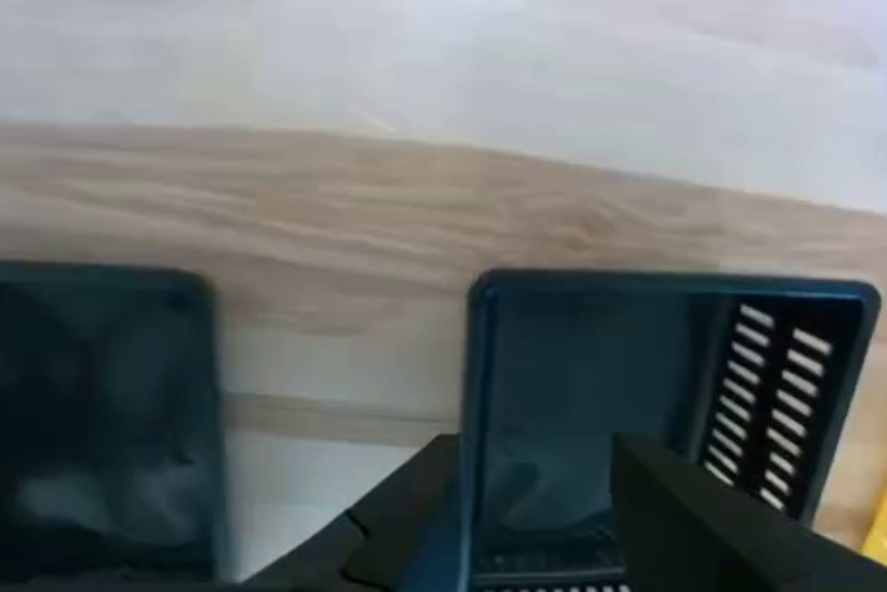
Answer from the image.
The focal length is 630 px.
**Can you tell me the distance from the gripper's fingers to the black basket at (12, 452)? Tell me briefly.**
Around 19.5 centimeters to the black basket at (12, 452).

